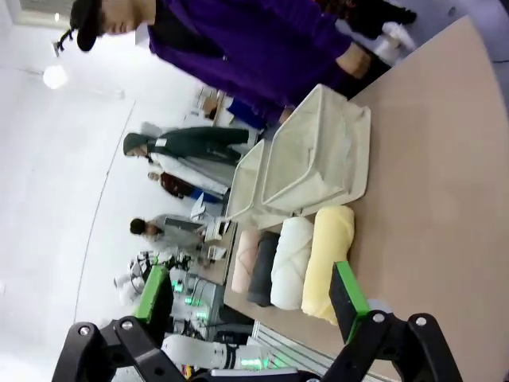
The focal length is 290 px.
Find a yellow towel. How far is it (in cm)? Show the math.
Position in the image: (332, 236)
Endpoints: (318, 317), (338, 206)
Apparent size = √((338 − 318)² + (317 − 206)²) = 113 px
True size ≈ 21.2 cm
Depth = focal length × true size ÷ apparent size = 290 × 21.2 ÷ 113 = 54.4 cm
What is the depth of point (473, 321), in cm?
25.9
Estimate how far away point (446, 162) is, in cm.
37.3
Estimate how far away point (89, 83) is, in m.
4.205
